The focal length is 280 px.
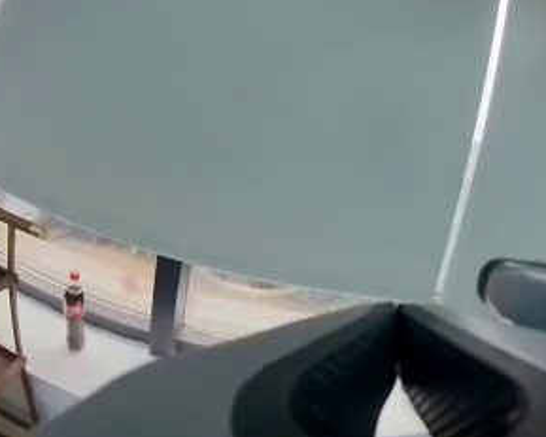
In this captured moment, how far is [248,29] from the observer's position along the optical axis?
717 mm

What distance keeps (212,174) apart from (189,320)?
1.851ft

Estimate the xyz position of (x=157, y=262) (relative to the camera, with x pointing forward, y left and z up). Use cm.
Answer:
(88.6, 33.5, -12.8)

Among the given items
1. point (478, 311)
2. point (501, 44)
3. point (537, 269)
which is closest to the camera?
point (537, 269)

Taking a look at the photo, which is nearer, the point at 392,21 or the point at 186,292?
the point at 392,21

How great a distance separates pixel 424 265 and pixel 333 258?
1.001ft

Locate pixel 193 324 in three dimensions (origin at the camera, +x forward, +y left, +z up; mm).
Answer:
(1080, 293, -374)

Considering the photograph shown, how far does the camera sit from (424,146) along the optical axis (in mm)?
760

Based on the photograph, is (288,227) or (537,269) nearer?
(537,269)

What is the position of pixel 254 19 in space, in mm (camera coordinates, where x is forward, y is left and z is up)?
(711, 92, 538)

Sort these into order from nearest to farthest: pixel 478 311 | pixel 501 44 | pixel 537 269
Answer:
1. pixel 537 269
2. pixel 501 44
3. pixel 478 311

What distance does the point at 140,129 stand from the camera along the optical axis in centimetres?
78.5

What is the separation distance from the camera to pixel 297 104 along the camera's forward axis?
2.469 feet

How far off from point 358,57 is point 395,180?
0.389 meters

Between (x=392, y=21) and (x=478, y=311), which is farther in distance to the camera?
(x=478, y=311)

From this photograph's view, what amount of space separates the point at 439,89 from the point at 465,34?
249 millimetres

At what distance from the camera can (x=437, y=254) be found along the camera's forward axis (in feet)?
2.721

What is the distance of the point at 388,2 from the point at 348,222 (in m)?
0.701

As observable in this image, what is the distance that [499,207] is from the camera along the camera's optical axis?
792mm

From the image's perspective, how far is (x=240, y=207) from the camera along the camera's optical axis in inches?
31.98

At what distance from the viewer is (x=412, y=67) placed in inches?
27.98

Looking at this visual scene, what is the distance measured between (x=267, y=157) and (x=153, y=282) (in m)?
0.497

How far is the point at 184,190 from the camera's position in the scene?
2.655 feet
